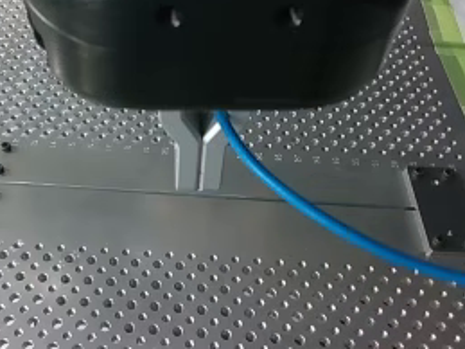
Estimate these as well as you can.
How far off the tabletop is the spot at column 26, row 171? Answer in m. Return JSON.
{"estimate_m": 0.000}
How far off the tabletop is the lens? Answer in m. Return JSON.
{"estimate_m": 0.438}
